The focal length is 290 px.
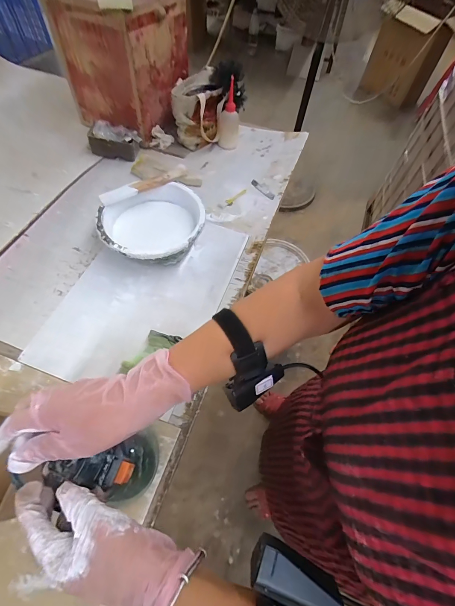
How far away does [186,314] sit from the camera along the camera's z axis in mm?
593

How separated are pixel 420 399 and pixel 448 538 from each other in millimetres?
67

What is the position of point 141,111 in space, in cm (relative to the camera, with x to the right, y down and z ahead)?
(-23.6, -52.3, 79.1)

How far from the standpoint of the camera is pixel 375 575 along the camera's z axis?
20.4 centimetres

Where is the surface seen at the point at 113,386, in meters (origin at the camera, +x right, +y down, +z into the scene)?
(-0.110, 0.080, 0.281)

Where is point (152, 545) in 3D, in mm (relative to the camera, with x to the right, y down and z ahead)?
(-61, 200, 242)

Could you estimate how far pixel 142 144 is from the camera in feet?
2.849

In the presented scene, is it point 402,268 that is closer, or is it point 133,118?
point 402,268

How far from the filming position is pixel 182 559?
24.8cm

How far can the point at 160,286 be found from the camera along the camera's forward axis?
2.004ft

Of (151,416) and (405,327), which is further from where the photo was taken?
(151,416)

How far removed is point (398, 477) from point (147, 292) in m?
0.524

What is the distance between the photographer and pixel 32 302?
601 millimetres

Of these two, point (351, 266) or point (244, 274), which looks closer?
point (351, 266)

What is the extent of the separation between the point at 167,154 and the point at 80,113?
0.318 m

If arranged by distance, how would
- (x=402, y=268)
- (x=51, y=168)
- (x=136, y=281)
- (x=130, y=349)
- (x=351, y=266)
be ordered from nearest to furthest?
(x=402, y=268), (x=351, y=266), (x=130, y=349), (x=136, y=281), (x=51, y=168)

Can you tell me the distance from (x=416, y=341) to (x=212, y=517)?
1.071 metres

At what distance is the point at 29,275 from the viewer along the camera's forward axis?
62.8 cm

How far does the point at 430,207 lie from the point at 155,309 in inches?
19.38

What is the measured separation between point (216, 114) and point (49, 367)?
813 millimetres

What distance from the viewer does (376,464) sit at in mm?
202

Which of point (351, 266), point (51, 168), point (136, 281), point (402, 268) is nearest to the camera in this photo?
point (402, 268)

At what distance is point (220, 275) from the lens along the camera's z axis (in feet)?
2.121
